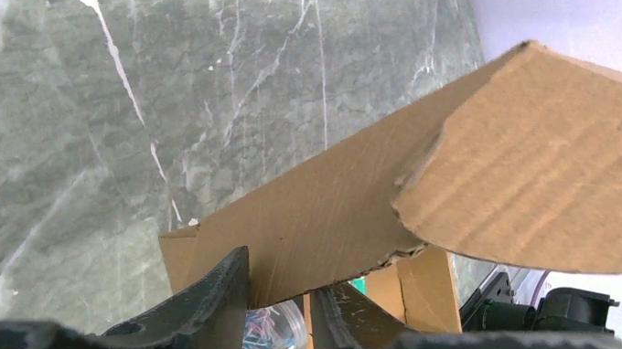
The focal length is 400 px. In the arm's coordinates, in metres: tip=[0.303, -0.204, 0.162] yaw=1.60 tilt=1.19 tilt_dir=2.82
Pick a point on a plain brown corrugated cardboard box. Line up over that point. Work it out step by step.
Plain brown corrugated cardboard box: pixel (518, 171)
Where the gripper would land: (279, 256)
Gap right in the picture ≈ -0.011 m, after correcting for the viewing angle (in raw pixels, the point is right of the landing spot)
Gap up in the picture ≈ 0.012 m
Picture right, in the arm's axes = (cos(yaw), sin(yaw)) = (cos(1.60), sin(1.60)) = (-0.029, 1.000)
Picture up, in the arm's axes = (-sin(yaw), cos(yaw)) = (-1.000, -0.029)
Move = gap right × picture right + gap up × picture up = -0.011 × (-0.029, 1.000) + 0.012 × (-1.000, -0.029) = (-0.012, -0.011) m
Goal = tip + move = (0.303, -0.204) + (-0.012, -0.011) = (0.291, -0.215) m
Length of the move = √((-0.012)² + (-0.011)²) = 0.016 m
Lined up to begin with (within 0.02 m)? 0.016 < 0.02, so yes
